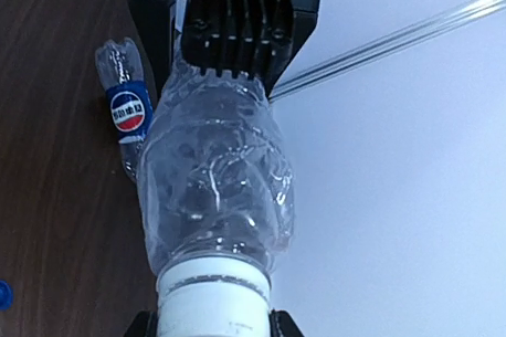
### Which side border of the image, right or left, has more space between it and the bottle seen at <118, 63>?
Right.

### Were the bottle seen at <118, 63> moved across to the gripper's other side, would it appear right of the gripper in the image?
Yes.

